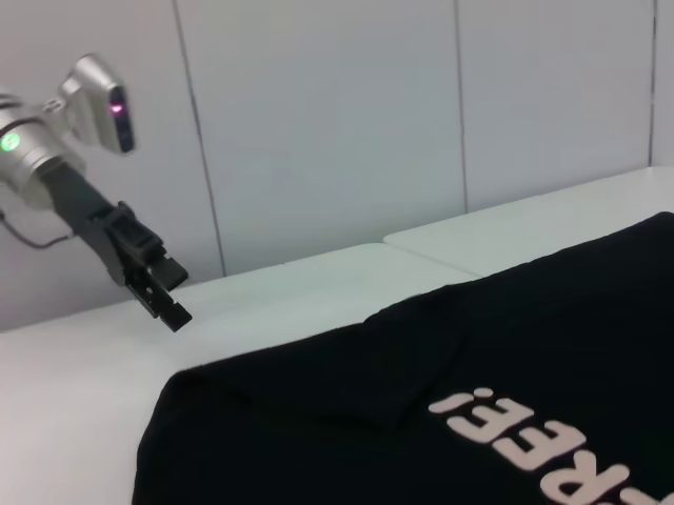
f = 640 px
the spot at <177, 362> or the spot at <243, 217> farther away = The spot at <243, 217>.
the spot at <131, 306> or the spot at <324, 176> farther away = The spot at <324, 176>.
the spot at <475, 392> or the spot at <647, 43> farther away = The spot at <647, 43>.
viewer distance to the spot at <619, 134> = 1.10 m.
line length the spot at <324, 176> to the spot at <177, 362> = 0.40 m.
